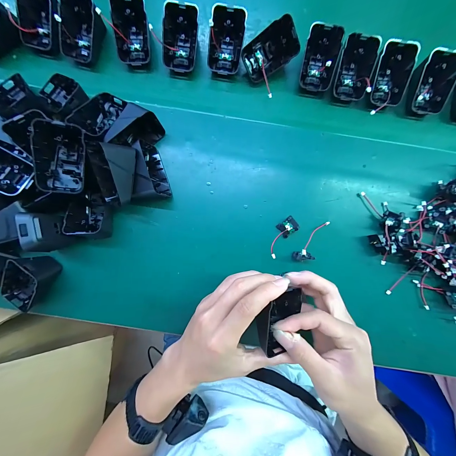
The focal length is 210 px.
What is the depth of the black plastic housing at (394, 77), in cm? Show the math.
Endpoints: (400, 39), (378, 107)
Physical size ≈ 9.5 cm
Apparent size = √((400 − 378)² + (107 − 39)²) = 71 px
Depth = focal length × physical size / apparent size = 210 × 9.5 / 71 = 28.1 cm
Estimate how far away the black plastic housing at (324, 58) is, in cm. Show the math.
Endpoints: (328, 24), (314, 94)
Physical size ≈ 9.5 cm
Apparent size = √((328 − 314)² + (94 − 24)²) = 71 px
Depth = focal length × physical size / apparent size = 210 × 9.5 / 71 = 28.1 cm
